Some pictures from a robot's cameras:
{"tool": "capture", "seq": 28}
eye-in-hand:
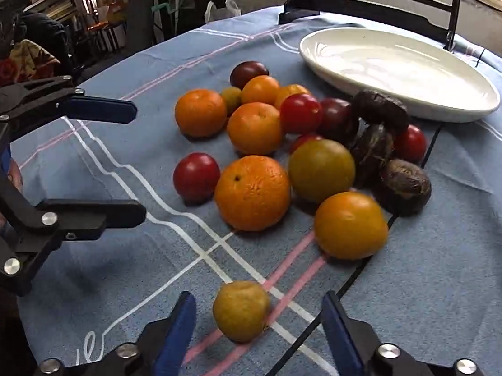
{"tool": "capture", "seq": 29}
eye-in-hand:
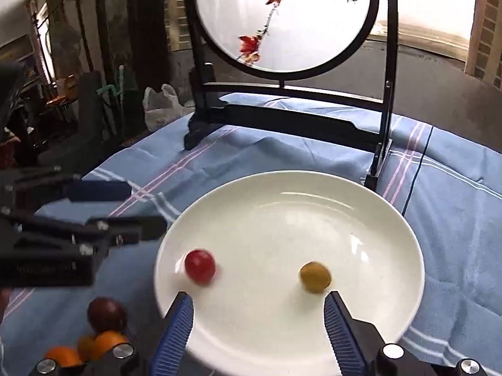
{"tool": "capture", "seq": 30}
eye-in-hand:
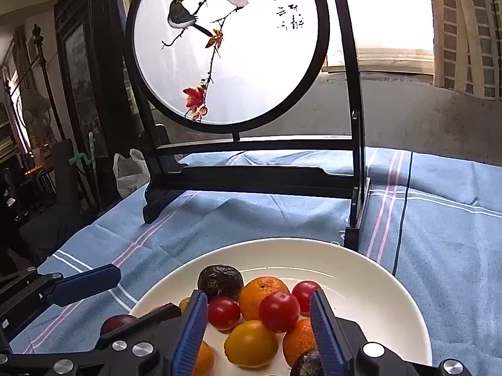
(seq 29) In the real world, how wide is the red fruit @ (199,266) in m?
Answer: 0.034
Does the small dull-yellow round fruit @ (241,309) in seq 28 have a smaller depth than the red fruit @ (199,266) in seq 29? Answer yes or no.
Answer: Yes.
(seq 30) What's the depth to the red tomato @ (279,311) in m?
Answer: 0.188
